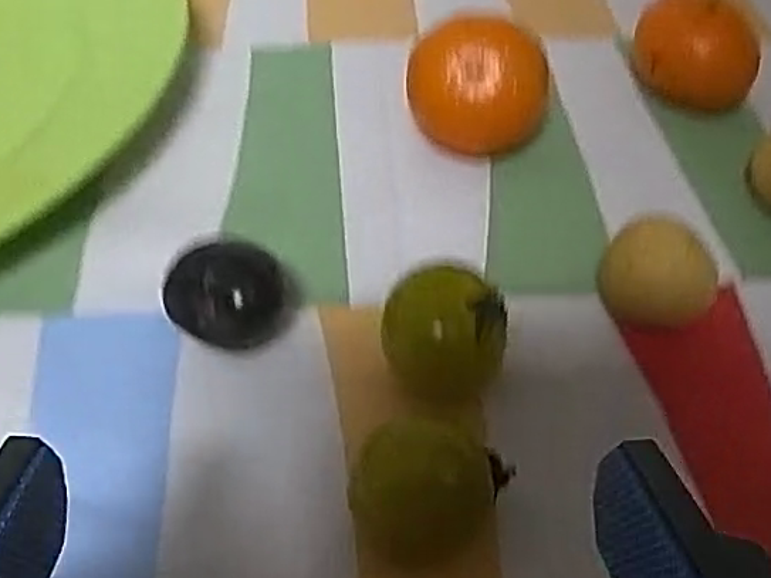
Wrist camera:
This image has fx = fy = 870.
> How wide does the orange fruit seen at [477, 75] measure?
About 3.9 centimetres
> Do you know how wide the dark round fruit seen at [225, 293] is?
About 2.8 centimetres
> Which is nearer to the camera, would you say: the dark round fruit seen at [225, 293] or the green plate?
The dark round fruit
